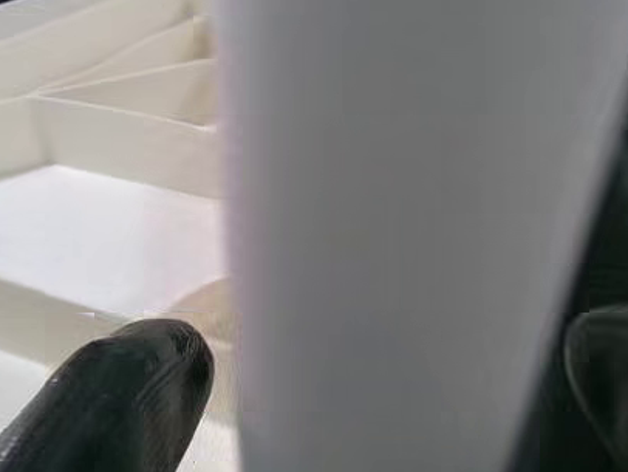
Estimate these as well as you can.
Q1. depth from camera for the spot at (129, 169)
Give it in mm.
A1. 315 mm

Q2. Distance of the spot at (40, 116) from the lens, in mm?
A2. 330 mm

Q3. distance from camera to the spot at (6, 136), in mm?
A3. 324 mm

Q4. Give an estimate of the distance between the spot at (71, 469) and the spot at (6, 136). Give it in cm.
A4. 30 cm

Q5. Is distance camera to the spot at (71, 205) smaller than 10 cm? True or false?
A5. False

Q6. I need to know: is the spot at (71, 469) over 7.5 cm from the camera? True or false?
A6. False

